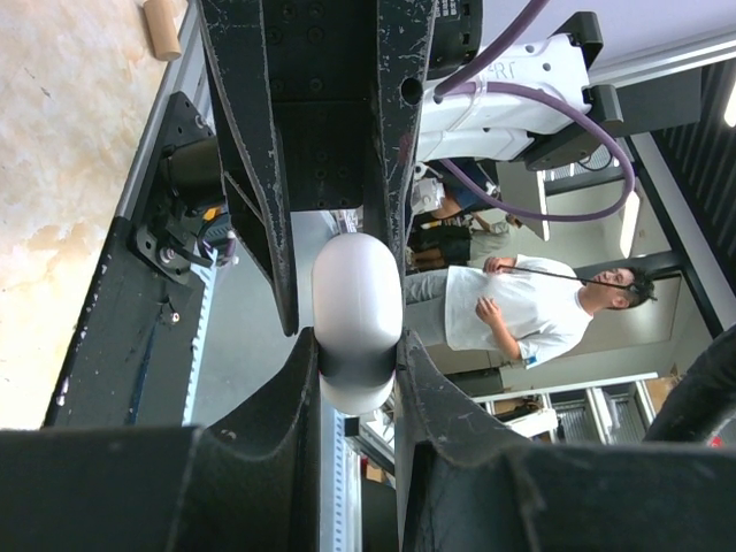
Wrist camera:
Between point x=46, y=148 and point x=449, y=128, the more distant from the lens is point x=449, y=128.
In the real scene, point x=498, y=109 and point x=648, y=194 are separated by 4686mm, point to point.
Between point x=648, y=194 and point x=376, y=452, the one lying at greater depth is point x=648, y=194.
